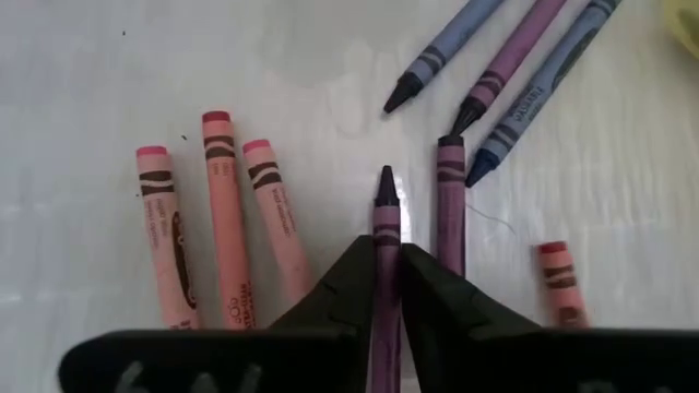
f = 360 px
Q1. in the photo, which way should the gripper shift sideways to get out of the way of the blue crayon at (532, 98)?
A1. Left

Q2. How do I get the blue crayon at (532, 98) to the location of the red crayon at (216, 129)? Answer in camera directions: left/right, up/down, forward/back. I need it in cm.
A2. 10.4 cm left; 1.3 cm down; 1.4 cm back

Q3. Can you tell me if the purple crayon at (387, 202) is right or left of the blue crayon at (532, 98) in this shot?
A3. Left

Q4. To land on the purple crayon at (387, 202), should the red crayon at (216, 129) move up or down on screen?
A4. Down

Q5. Along the gripper's pointing axis, does a displacement of 2.2 cm leave the fingertips short of the plane level with the purple crayon at (387, 202)? Reply YES or NO.
A5. NO

